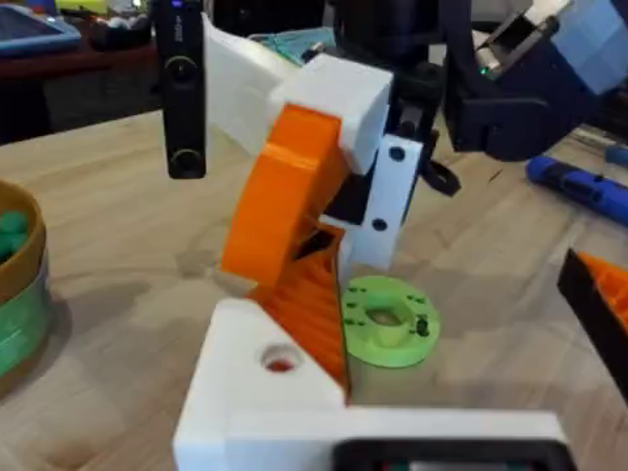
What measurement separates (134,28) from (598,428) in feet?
3.598

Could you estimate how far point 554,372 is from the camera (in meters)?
0.366

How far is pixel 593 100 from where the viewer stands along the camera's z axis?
0.872 ft

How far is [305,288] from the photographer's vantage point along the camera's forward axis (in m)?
0.117

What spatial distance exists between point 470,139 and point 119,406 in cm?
27.0

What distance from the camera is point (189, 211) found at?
0.490 metres

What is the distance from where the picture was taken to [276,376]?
0.264 ft

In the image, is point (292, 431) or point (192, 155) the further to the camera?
point (192, 155)

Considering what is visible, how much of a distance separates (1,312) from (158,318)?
0.116m

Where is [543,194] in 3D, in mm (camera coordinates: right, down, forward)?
(302, -54, 609)

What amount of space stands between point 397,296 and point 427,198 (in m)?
0.208

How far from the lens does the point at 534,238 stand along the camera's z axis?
522 millimetres

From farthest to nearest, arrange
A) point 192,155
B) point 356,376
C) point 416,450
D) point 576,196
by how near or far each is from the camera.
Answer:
1. point 576,196
2. point 356,376
3. point 192,155
4. point 416,450

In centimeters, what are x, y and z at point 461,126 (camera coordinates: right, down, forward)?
(8.3, -6.2, 26.5)

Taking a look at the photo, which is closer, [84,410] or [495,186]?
[84,410]

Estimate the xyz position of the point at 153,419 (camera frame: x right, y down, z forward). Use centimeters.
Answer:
(-10.0, 11.5, 30.3)

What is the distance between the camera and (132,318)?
1.209 feet

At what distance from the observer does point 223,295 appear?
1.307 feet

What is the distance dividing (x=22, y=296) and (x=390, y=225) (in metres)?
0.214

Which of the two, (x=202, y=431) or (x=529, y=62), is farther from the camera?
(x=529, y=62)

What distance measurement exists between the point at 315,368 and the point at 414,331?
0.968 ft

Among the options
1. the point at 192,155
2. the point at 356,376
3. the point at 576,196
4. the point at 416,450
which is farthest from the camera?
the point at 576,196

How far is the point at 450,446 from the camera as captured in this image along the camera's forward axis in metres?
0.067
